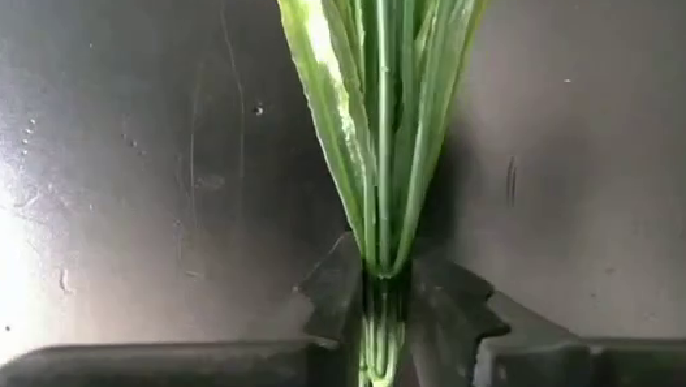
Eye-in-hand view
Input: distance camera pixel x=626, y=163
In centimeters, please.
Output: Looks like 9.3 centimeters.
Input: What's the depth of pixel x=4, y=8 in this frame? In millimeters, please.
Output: Close to 87 millimeters.
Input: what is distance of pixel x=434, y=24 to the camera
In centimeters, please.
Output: 7.8 centimeters from the camera.
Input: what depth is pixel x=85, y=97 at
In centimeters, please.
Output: The depth is 9.3 centimeters.
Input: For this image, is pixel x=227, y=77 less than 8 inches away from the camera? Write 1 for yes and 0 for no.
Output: 1
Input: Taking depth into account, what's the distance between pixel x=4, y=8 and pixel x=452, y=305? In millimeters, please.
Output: Best guess: 107 millimeters.
